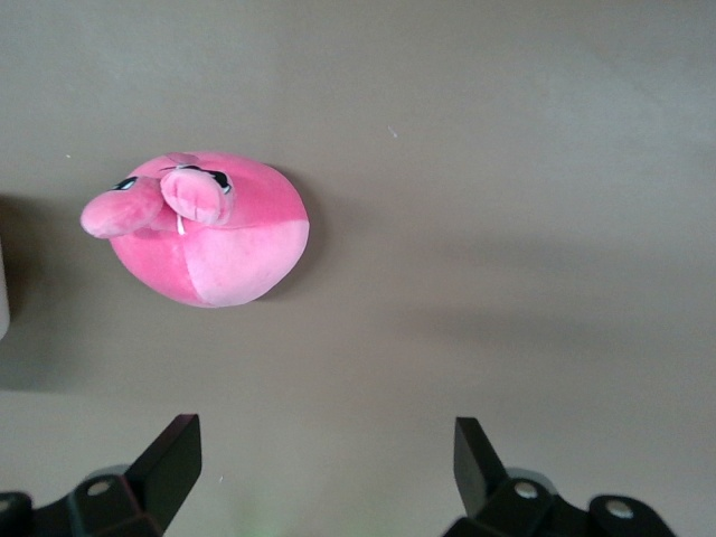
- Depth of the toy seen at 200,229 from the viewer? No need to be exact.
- The camera is 35 cm from the toy seen at 200,229.
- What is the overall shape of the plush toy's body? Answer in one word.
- Round
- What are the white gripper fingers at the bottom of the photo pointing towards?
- The gripper fingers are black, not white, and they point up towards the top of the photo.
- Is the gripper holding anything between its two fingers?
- No, the space between the fingers is empty.
